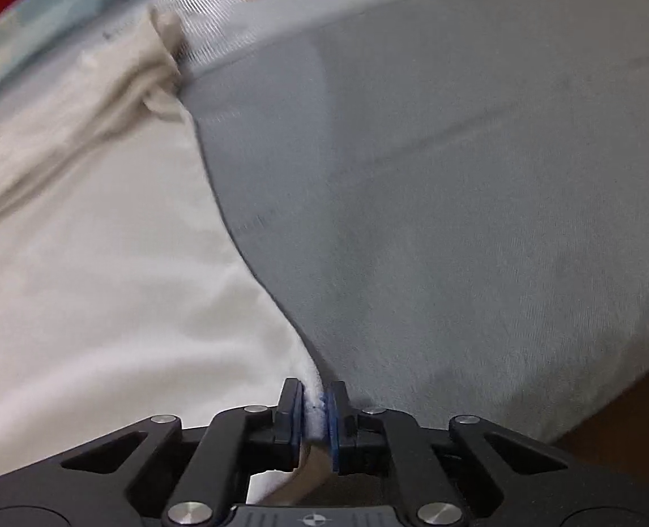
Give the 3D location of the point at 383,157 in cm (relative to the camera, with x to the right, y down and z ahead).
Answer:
(3.5, -6.4, 24.8)

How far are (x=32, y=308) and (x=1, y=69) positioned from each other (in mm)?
594

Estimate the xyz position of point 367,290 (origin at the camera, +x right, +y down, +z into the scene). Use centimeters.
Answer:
(2.1, 1.3, 20.4)

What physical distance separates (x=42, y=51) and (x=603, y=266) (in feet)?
2.615

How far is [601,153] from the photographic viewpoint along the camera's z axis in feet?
0.723

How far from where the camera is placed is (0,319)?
0.803 ft

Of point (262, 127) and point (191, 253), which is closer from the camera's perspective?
point (191, 253)

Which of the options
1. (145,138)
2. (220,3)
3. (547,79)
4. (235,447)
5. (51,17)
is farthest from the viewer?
(51,17)

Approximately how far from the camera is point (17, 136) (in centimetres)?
38.3

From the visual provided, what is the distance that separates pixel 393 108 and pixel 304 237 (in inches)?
4.49

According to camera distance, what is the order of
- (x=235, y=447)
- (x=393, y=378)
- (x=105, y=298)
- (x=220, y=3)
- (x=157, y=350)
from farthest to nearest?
(x=220, y=3)
(x=105, y=298)
(x=157, y=350)
(x=393, y=378)
(x=235, y=447)

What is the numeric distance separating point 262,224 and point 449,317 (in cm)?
11.5

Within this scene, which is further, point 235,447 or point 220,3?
point 220,3

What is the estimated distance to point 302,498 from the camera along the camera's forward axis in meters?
0.140

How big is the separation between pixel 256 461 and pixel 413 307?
0.401 feet

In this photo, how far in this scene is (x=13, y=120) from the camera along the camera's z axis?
1.355 ft

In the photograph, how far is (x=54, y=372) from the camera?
0.212 metres

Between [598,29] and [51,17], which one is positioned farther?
[51,17]

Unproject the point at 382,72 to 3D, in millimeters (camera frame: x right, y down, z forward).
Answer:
(43, -143, 293)

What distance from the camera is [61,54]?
0.497 meters

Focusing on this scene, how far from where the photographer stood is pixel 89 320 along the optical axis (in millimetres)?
228

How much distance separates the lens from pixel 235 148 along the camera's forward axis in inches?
10.99

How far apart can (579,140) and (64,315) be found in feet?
1.139
